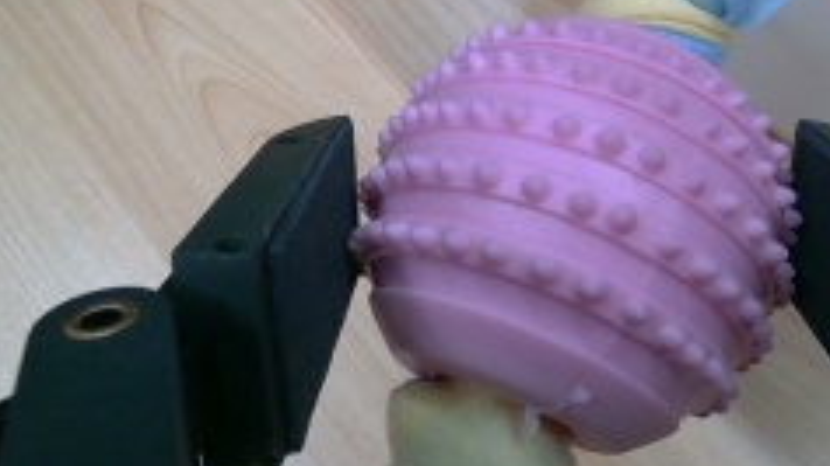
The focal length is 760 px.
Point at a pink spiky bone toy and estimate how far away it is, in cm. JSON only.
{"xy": [569, 243], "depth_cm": 7.7}
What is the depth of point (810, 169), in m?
0.093
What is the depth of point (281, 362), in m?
0.073
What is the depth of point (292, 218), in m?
0.076
